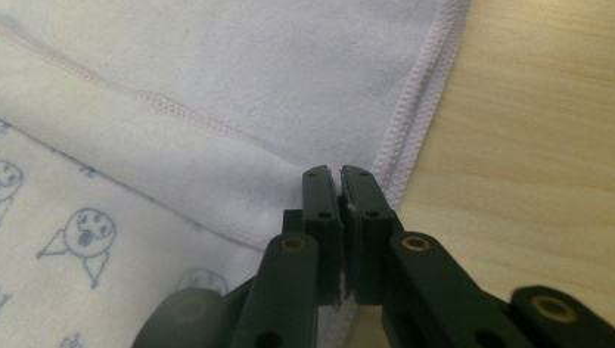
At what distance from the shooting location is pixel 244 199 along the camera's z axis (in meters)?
0.115

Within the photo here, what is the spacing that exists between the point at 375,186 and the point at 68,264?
11.4 centimetres

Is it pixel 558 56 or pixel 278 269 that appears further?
pixel 558 56

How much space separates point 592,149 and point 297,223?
115mm

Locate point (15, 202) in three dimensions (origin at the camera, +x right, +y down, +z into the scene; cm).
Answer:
(-12.4, 1.2, 13.4)

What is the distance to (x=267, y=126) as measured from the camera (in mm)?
133

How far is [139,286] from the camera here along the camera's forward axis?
0.358ft

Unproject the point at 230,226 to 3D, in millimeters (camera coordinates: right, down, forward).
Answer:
(-27, 18, 111)

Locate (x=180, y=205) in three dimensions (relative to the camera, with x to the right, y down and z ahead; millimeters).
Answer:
(-48, 12, 120)

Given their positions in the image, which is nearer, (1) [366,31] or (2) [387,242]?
(2) [387,242]

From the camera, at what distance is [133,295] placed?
0.108 meters

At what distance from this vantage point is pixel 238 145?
12.9cm

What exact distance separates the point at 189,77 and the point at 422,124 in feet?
0.368

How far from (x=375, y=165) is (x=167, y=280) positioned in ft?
0.265

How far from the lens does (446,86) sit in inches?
5.23

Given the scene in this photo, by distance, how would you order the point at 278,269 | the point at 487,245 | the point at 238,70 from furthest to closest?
1. the point at 238,70
2. the point at 487,245
3. the point at 278,269

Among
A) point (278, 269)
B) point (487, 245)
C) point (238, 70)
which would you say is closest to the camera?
point (278, 269)

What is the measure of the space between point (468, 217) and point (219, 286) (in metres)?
0.089

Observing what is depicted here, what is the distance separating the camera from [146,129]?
142mm

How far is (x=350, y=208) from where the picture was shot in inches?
3.33

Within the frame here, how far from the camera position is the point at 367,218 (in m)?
0.076

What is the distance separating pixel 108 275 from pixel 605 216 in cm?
17.4
